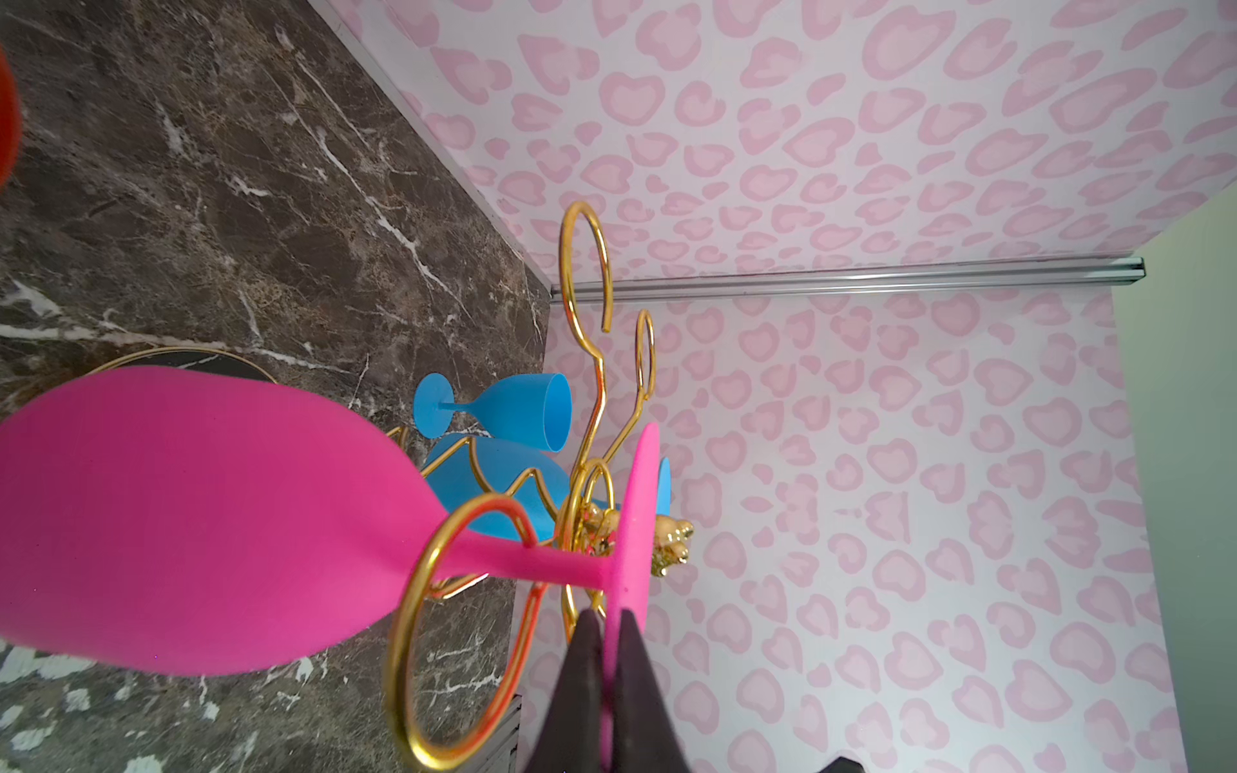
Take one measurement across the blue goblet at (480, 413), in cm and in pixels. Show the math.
Physical span: about 18.5 cm
Opposite edges: (413, 413), (571, 413)
Span in pixels = 571 - 413 = 158 px
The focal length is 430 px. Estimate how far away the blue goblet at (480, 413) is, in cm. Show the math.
Depth = focal length * physical span / span in pixels = 430 * 18.5 / 158 = 50.3 cm
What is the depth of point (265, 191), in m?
0.340
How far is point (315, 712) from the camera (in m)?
0.390
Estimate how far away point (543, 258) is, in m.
0.826
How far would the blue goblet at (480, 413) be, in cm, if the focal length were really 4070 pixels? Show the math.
Depth = focal length * physical span / span in pixels = 4070 * 18.5 / 158 = 476.6 cm
